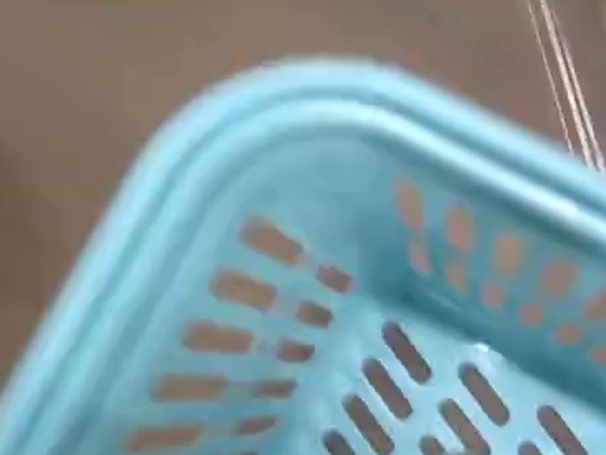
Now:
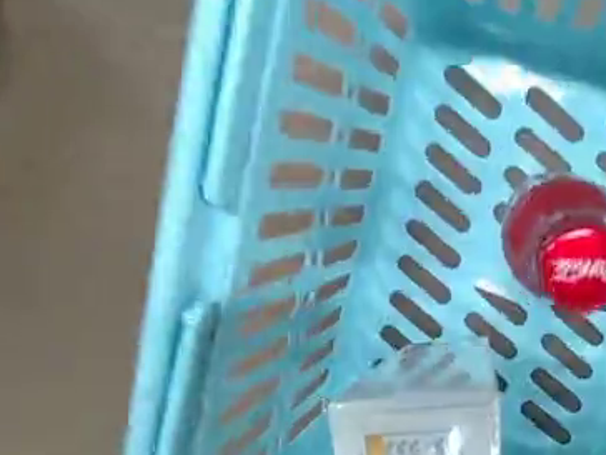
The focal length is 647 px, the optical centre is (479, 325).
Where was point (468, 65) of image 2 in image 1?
[408, 326]
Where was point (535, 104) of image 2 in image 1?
[466, 379]
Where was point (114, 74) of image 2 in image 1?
[50, 249]
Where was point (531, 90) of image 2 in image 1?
[465, 366]
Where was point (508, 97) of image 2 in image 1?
[441, 367]
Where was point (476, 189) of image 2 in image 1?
[388, 450]
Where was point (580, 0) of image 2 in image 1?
[520, 305]
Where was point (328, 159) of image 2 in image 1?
[216, 410]
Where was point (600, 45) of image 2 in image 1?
[539, 342]
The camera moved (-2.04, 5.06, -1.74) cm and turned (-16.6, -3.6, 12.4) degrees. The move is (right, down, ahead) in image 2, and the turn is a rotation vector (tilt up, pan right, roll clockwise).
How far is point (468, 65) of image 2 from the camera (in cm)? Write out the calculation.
Same point in image 1: (408, 326)
Lens distortion: small
Without the rotation = (408, 326) rotated by (16.6, 3.6, -12.4) degrees = (428, 147)
Disparity in y = 147 - 65 = 82 px
Pixels from centre = 147 - 325 = -178 px
Depth = (focal length * move down - pixels from centre * move ahead) / disparity = (647 * 5.06 - (-178) * (-1.74)) / 82 = (3273.82 - 309.72) / 82 = 2964.1 / 82 = 36.1 cm
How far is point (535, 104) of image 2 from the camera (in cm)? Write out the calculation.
Same point in image 1: (466, 379)
Lens distortion: small
Without the rotation = (466, 379) rotated by (16.6, 3.6, -12.4) degrees = (498, 188)
Disparity in y = 188 - 104 = 84 px
Pixels from centre = 188 - 325 = -137 px
Depth = (focal length * move down - pixels from centre * move ahead) / disparity = (647 * 5.06 - (-137) * (-1.74)) / 84 = (3273.82 - 238.38) / 84 = 3035.44 / 84 = 36.1 cm
